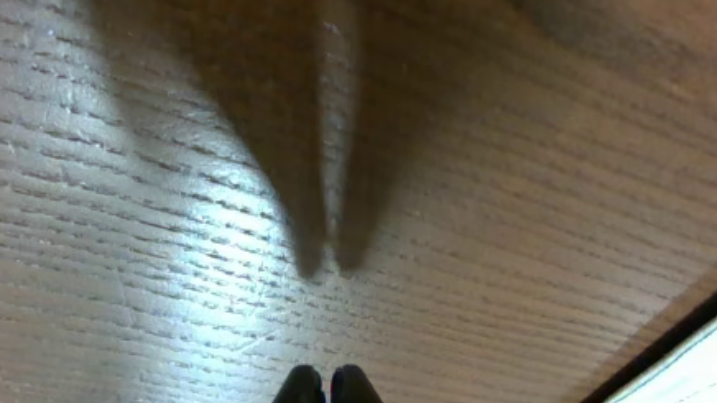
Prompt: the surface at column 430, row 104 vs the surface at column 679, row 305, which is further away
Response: the surface at column 679, row 305

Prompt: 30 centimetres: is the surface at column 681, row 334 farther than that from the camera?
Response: no

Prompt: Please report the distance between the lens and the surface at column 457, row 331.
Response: 11.9 centimetres

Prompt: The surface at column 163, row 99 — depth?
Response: 7.7 centimetres

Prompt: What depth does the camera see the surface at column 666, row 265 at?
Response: 11.6 centimetres

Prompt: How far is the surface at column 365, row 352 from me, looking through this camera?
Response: 11.9 centimetres

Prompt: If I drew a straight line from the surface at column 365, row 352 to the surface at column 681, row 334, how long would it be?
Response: 7.7 centimetres

